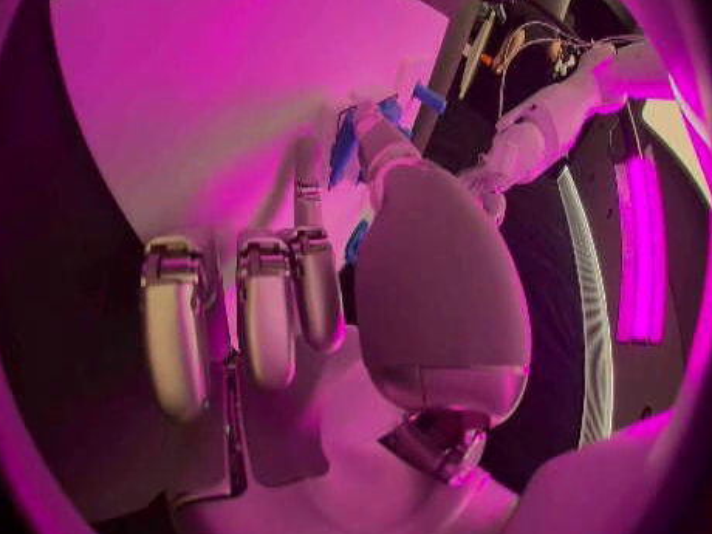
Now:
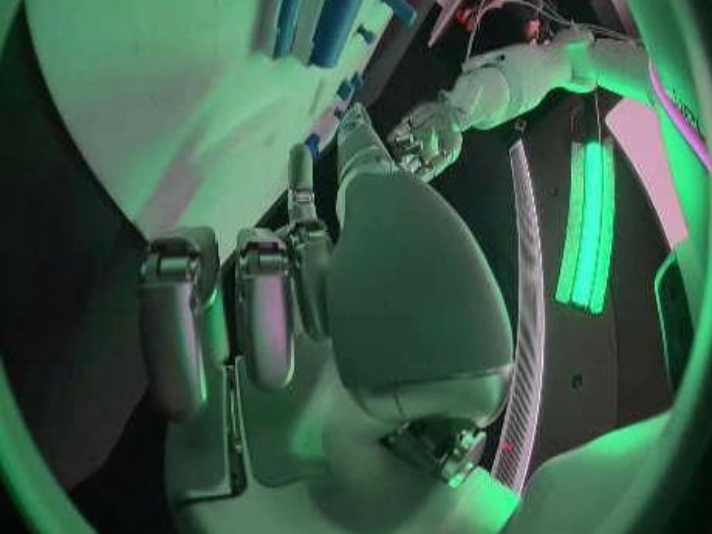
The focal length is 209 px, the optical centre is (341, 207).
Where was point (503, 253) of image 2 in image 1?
[565, 290]
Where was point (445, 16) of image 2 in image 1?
[471, 64]
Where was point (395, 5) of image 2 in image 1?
[424, 97]
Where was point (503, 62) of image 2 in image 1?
[535, 111]
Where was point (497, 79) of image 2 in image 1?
[531, 132]
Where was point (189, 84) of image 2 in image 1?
[263, 226]
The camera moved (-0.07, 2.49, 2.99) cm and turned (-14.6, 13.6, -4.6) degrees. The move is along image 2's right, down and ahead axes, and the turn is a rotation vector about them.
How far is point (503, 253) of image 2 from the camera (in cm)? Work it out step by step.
In image 1: (565, 290)
Lens distortion: too large to triangulate
Estimated depth ≈ 165.0 cm
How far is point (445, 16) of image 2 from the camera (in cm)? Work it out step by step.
In image 1: (471, 64)
Lens distortion: too large to triangulate
Estimated depth ≈ 119.9 cm
